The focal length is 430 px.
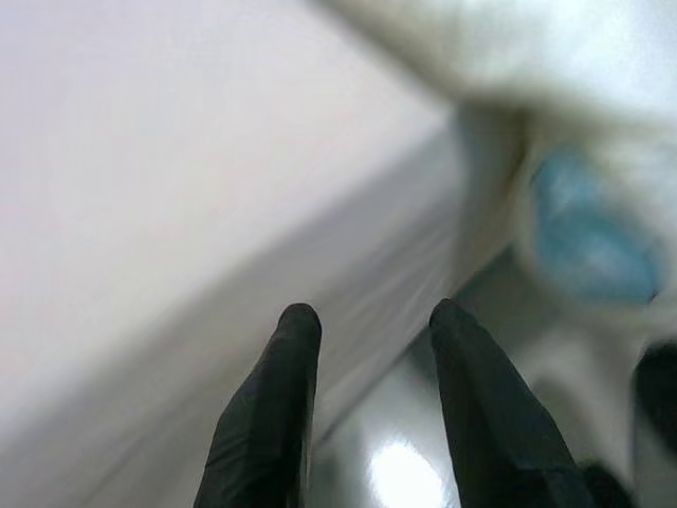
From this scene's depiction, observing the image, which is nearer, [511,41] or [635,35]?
[635,35]

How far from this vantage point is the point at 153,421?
18.7cm

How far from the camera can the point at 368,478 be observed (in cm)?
52.4

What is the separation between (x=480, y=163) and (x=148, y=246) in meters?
0.159

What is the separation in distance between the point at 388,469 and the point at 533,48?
50.1 centimetres

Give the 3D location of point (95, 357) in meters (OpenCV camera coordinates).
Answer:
(-0.088, 0.037, 0.153)

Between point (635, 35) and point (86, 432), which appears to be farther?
point (86, 432)

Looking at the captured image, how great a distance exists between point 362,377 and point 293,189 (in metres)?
0.187

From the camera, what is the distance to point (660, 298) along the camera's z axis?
190 mm

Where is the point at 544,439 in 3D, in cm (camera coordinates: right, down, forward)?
(2.9, 2.7, 6.3)

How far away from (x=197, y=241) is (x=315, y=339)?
0.285 feet

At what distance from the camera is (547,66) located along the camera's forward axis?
0.161 metres

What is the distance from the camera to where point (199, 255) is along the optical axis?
162 millimetres

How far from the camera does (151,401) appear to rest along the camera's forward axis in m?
0.177

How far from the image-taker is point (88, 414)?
0.161m

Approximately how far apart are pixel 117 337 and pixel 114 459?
0.070 meters

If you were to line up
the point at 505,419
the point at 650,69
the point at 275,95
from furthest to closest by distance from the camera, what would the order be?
the point at 275,95, the point at 650,69, the point at 505,419

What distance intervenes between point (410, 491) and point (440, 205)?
0.429 meters

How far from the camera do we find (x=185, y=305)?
0.533ft

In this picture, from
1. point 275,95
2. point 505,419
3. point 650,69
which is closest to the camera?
point 505,419

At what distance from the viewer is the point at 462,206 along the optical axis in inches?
9.28

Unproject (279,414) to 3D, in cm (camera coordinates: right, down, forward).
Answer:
(-1.0, 2.5, 6.7)
